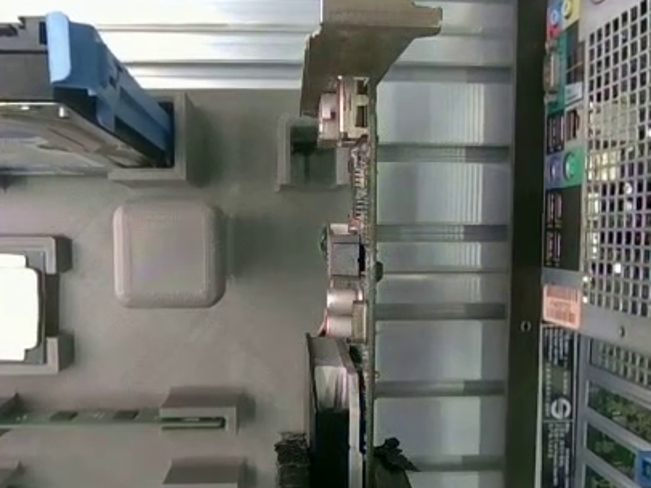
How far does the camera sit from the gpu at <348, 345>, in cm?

Approximately 15.4 cm

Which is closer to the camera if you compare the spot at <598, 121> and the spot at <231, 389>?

The spot at <598, 121>

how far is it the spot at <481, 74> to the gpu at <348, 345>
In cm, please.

Approximately 21.2 cm

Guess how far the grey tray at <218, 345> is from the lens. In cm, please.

Approximately 31.0 cm

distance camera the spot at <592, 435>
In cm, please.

Approximately 29.3 cm

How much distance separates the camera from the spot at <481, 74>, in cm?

Approximately 32.1 cm

